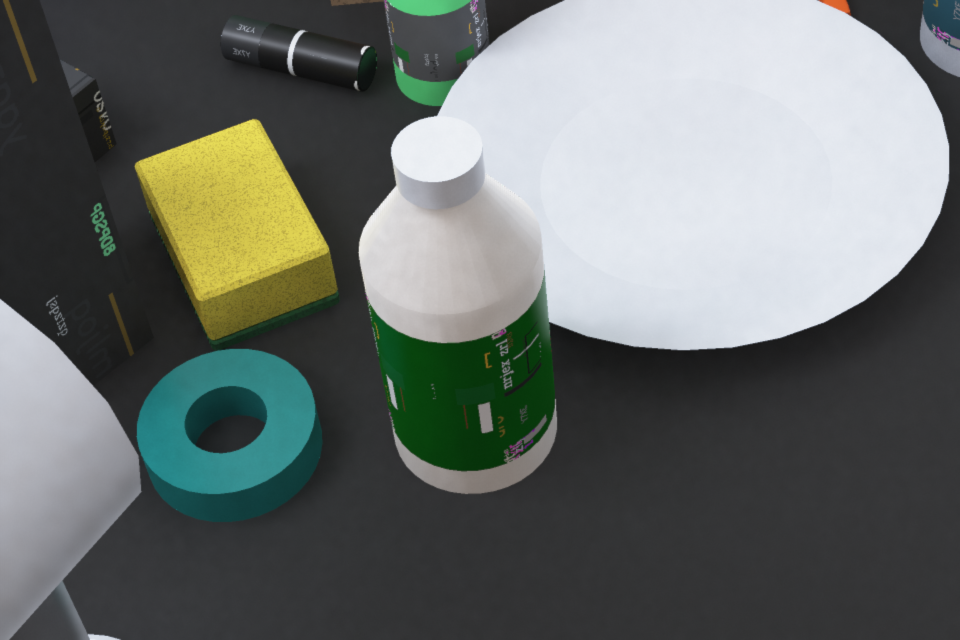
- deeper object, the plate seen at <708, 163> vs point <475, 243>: the plate seen at <708, 163>
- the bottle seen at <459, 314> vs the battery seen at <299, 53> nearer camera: the bottle
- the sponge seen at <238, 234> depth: 77.1 cm
